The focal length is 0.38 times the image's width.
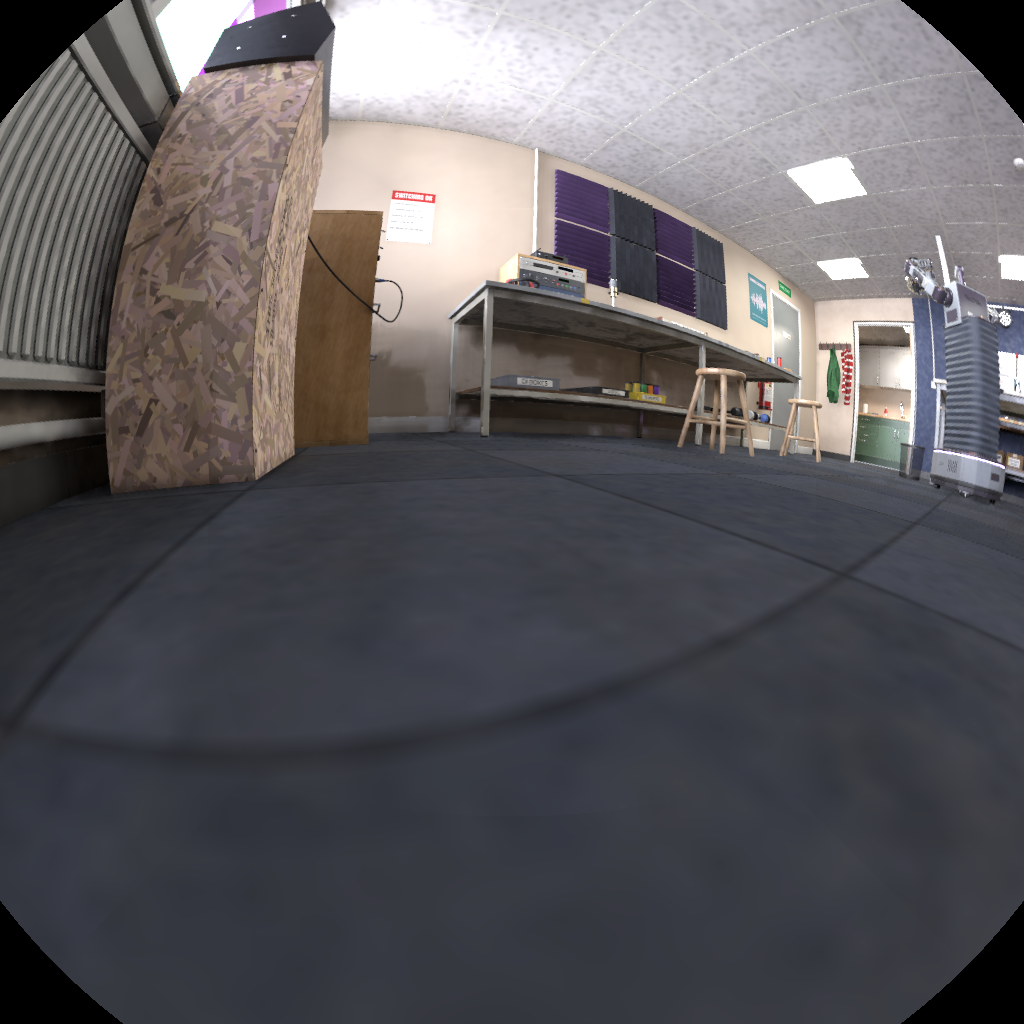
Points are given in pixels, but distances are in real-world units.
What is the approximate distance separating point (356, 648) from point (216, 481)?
1.893 ft

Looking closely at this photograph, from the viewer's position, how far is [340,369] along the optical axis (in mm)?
1209

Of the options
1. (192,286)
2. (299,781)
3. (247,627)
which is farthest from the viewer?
(192,286)

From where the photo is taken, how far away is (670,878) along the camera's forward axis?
0.056 metres

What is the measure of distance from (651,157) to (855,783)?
11.932 feet

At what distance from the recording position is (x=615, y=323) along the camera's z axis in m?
2.191

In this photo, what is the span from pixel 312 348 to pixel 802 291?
6074mm

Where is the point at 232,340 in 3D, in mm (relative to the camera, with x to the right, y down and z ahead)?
(-459, -281, 476)

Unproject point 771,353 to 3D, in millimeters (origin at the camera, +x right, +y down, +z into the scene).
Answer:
(3129, -1911, 3672)

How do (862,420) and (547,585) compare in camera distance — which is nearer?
(547,585)

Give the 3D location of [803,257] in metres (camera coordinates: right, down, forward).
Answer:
(3.378, -2.949, 2.889)

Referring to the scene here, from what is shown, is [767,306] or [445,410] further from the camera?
[767,306]

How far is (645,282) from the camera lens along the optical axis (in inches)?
108.51

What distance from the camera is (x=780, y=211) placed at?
2217mm

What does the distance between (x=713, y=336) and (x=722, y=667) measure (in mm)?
4050

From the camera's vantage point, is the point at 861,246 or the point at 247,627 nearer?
the point at 247,627

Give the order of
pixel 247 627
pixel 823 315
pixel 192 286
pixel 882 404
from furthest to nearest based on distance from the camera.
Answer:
pixel 882 404, pixel 823 315, pixel 192 286, pixel 247 627

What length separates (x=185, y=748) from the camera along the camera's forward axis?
7.6cm

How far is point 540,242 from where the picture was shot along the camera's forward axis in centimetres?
236.7

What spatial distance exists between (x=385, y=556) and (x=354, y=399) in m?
1.181

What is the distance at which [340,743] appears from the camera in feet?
0.322

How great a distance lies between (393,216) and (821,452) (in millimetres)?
5937

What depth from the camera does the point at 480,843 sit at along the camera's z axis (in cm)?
7.0
